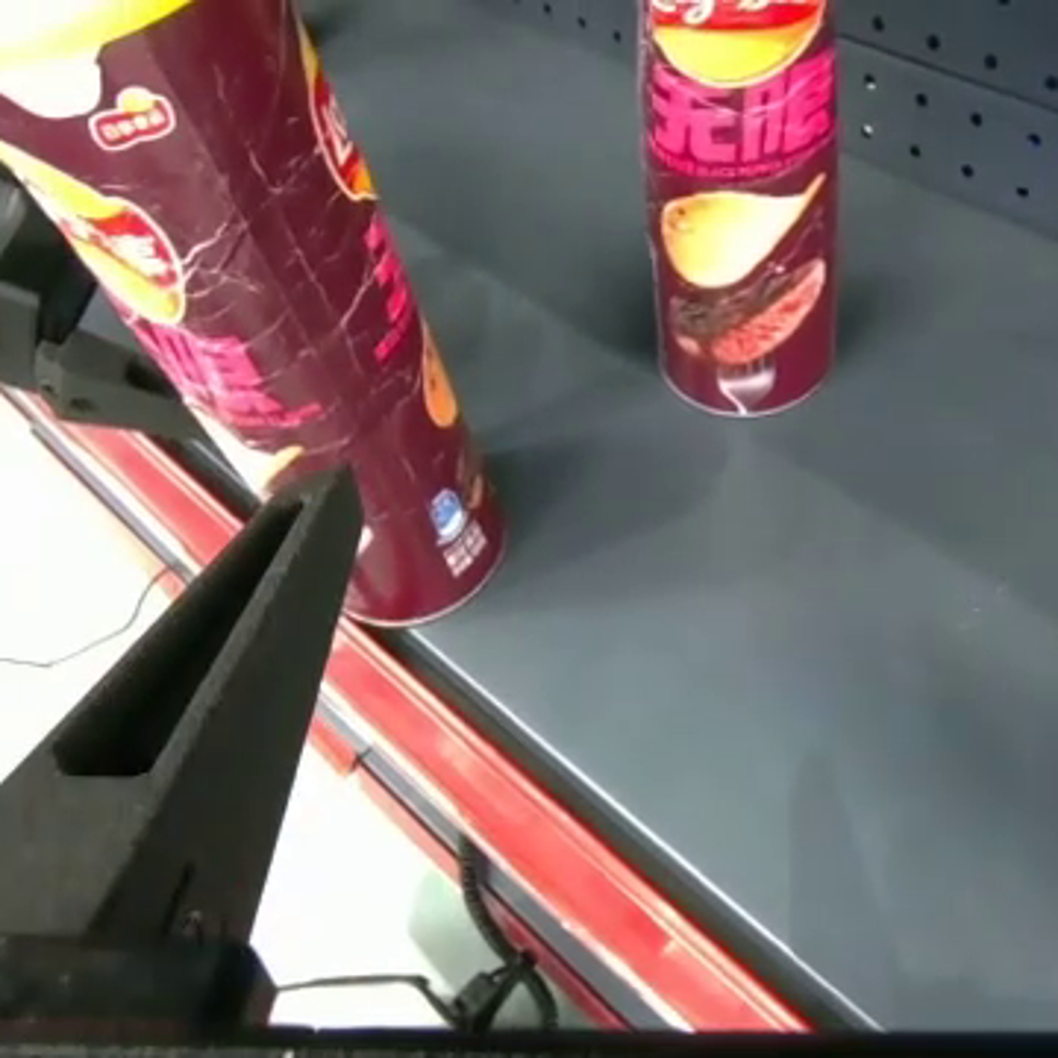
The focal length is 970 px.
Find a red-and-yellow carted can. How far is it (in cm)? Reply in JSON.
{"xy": [154, 104], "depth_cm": 15.4}
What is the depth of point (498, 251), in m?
0.421
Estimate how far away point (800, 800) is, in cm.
27.2
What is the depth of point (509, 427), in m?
0.363
